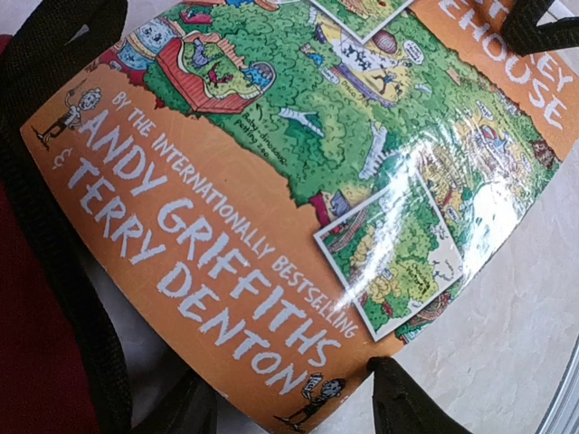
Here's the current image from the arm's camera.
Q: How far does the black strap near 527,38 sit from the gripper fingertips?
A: The separation between the fingertips and the black strap near 527,38 measures 15.3 cm.
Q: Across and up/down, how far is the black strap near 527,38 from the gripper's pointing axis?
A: The alignment correction needed for the black strap near 527,38 in gripper coordinates is 9.3 cm right and 11.2 cm up.
